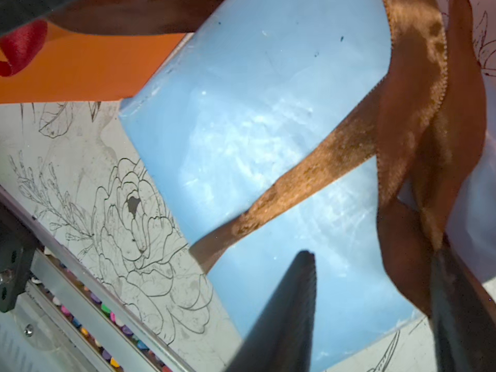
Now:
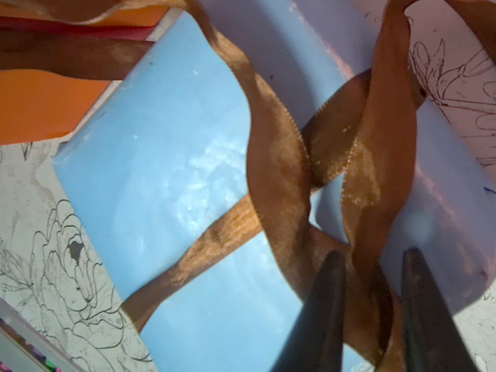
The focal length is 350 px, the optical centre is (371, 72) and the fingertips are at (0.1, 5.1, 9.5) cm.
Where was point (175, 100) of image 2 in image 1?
[243, 59]
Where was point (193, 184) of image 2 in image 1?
[260, 139]
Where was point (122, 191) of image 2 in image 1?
[191, 143]
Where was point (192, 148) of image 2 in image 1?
[260, 105]
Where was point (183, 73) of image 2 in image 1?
[252, 34]
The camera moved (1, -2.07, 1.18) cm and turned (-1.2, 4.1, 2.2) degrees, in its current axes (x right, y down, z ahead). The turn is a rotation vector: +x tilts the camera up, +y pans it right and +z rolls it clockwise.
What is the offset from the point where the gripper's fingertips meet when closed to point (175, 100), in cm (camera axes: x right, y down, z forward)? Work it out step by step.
Match in image 1: (243, 59)
Lens distortion: small, but non-square pixels can throw off triangulation
Depth ~ 13.0 cm
Right of the camera = (x - centre x) * depth / focal length = (175 - 371) * 13.0 / 350 = -7.3 cm
Down from the camera = (y - centre y) * depth / focal length = (100 - 72) * 13.0 / 350 = 1.0 cm
Offset = (right, down, depth) - fingertips = (-7.3, 1.0, 13.0) - (0.1, 5.1, 9.5) = (-7.4, -4.1, 3.5) cm
Is that point where the fingertips would close? no
